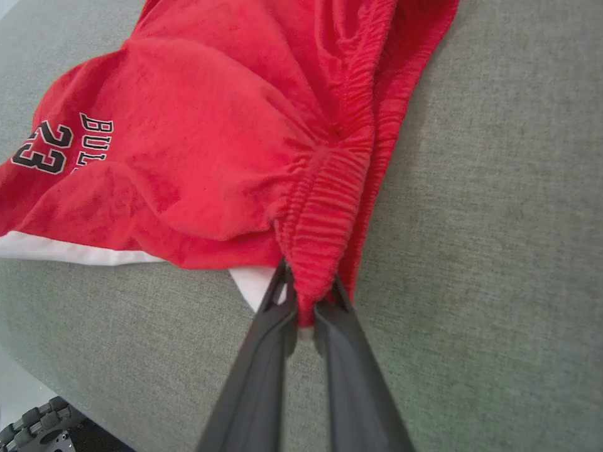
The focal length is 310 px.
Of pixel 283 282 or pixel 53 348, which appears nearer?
pixel 283 282

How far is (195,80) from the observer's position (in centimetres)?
17.5

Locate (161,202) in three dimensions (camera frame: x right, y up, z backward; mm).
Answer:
(-75, 12, -166)

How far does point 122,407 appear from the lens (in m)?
0.17

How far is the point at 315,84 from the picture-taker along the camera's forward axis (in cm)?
15.9

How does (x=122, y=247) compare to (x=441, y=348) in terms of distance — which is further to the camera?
(x=122, y=247)

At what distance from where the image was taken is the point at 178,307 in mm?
169

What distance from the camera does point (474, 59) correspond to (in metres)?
0.15

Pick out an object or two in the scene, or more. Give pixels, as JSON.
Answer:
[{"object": "waistband", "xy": [324, 207]}]

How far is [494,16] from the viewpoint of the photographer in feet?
0.51

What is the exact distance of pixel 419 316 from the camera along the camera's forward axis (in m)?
0.13

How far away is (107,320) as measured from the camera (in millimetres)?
185

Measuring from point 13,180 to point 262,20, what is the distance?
0.18 metres

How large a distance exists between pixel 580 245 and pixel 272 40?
171 millimetres

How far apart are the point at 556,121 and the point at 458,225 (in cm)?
6.3

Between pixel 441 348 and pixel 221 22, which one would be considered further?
pixel 221 22

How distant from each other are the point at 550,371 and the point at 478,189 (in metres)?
0.07

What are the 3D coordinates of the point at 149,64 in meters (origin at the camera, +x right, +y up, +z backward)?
(-0.099, 0.105, -0.200)
